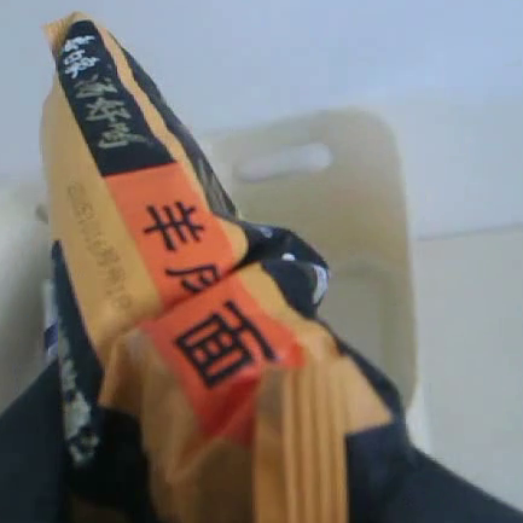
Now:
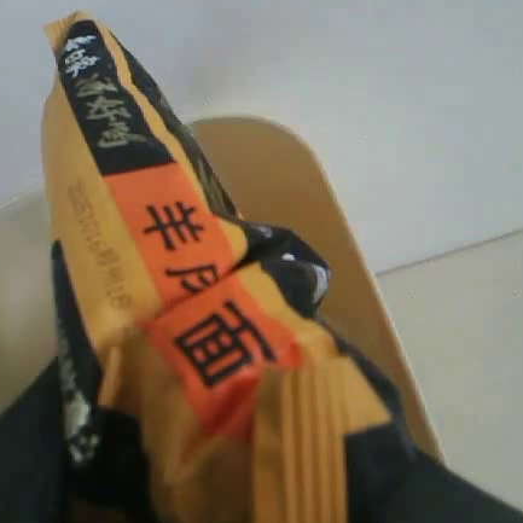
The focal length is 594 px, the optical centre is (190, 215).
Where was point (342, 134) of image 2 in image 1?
[419, 140]
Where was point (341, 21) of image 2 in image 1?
[430, 78]
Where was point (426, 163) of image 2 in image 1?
[466, 168]
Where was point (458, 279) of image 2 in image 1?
[474, 250]
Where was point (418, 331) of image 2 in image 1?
[440, 274]
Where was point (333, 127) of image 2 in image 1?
[415, 134]
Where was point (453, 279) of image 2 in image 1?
[471, 249]
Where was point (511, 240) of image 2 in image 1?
[515, 233]
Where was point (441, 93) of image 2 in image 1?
[480, 128]
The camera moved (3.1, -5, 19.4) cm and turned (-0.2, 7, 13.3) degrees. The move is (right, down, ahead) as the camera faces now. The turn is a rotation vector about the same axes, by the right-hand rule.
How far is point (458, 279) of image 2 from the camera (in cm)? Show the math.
In image 1: (474, 250)
Lens distortion: small
Corrected for the turn = (474, 250) rotated by (0.2, -7, -13.3) degrees = (390, 191)
Shift in y = 191 - 279 = -88 px
Pixels from centre = 191 - 215 = -24 px
Depth = (focal length * move down - pixels from centre * move ahead) / shift = (594 * (-5) - (-24) * 19.4) / (-88) = (-2970 - (-465.6)) / (-88) = -2504.4 / (-88) = 28.5 cm
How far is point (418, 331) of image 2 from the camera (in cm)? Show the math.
In image 1: (440, 274)
Lens distortion: small
Corrected for the turn = (440, 274) rotated by (0.2, -7, -13.3) degrees = (365, 221)
Shift in y = 221 - 331 = -110 px
Pixels from centre = 221 - 215 = 6 px
Depth = (focal length * move down - pixels from centre * move ahead) / shift = (594 * (-5) - 6 * 19.4) / (-110) = (-2970 - 116.4) / (-110) = -3086.4 / (-110) = 28.1 cm
